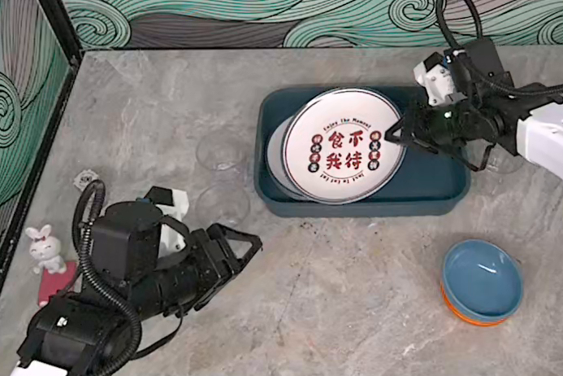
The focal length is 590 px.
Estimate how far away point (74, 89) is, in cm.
119.0
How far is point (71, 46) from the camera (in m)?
1.249
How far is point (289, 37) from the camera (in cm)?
127.0
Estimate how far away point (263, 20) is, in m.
1.241
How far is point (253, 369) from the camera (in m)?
0.832
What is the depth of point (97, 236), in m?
0.566
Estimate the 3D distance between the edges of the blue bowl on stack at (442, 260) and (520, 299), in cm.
12.0
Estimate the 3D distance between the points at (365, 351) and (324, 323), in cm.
7.3
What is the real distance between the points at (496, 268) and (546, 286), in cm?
13.0
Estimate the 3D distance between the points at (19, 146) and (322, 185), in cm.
59.0
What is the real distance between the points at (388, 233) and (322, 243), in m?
0.112
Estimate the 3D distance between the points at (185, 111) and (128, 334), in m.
0.633
